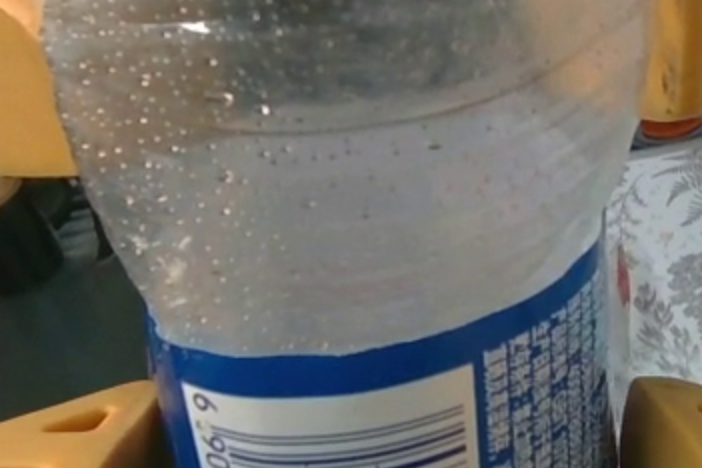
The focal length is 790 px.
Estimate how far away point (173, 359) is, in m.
0.067
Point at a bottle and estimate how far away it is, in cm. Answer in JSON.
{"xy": [359, 55], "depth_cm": 5.5}
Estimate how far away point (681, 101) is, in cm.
7.9
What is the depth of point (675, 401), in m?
0.084
